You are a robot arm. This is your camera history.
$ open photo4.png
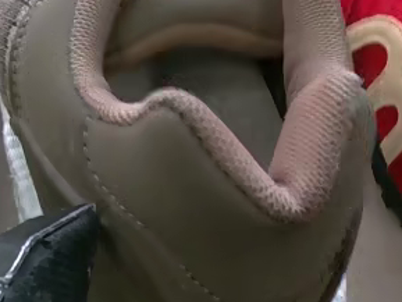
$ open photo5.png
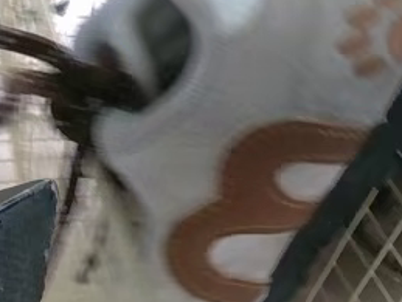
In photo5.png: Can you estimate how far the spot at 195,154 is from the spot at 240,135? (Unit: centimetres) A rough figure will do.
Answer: 1 centimetre.
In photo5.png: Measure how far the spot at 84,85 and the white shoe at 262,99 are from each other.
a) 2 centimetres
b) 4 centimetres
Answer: b
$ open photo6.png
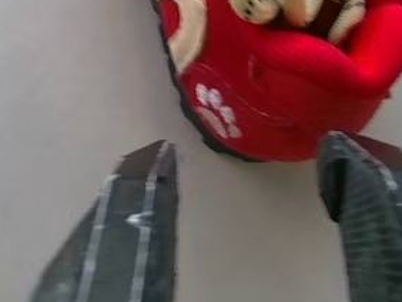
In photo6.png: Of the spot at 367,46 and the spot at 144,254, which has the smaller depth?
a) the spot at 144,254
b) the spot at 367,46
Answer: a
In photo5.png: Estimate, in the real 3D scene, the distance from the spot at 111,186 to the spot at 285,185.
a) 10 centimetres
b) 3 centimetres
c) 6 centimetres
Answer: b
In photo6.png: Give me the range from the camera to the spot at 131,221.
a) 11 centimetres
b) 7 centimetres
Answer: b
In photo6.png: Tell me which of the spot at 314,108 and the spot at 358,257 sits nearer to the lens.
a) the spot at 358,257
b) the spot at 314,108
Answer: a
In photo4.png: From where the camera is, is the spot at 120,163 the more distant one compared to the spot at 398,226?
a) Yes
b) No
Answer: b
